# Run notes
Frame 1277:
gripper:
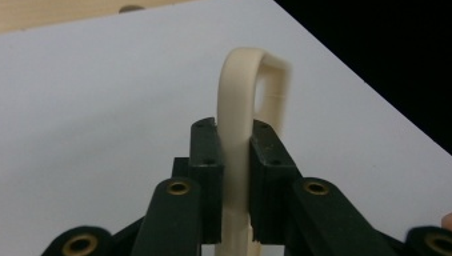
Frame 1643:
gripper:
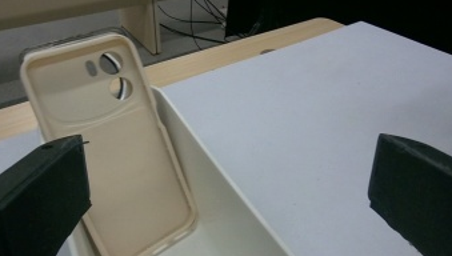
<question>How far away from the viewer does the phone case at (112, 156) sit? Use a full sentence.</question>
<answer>The phone case at (112, 156) sits 8.6 in from the camera.</answer>
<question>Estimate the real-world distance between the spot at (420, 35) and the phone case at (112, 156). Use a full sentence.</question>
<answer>In the real scene, the spot at (420, 35) and the phone case at (112, 156) are separated by 48.6 in, point to point.</answer>
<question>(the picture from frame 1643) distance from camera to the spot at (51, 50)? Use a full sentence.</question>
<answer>Looking through the camera, the spot at (51, 50) is about 7.4 in away.</answer>
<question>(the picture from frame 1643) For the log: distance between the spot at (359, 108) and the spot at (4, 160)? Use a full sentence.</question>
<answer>Measured point to point, the spot at (359, 108) and the spot at (4, 160) are 17.0 in apart.</answer>
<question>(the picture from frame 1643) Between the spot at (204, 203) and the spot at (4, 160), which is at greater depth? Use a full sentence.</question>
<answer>For the spot at (204, 203) versus the spot at (4, 160), the deeper object is the spot at (4, 160).</answer>
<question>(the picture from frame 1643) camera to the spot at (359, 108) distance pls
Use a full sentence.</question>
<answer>The depth of the spot at (359, 108) is 15.9 in.</answer>
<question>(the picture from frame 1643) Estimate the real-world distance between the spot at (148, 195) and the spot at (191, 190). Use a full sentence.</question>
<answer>The estimated distance from the spot at (191, 190) to the spot at (148, 195) is 1.4 in.</answer>
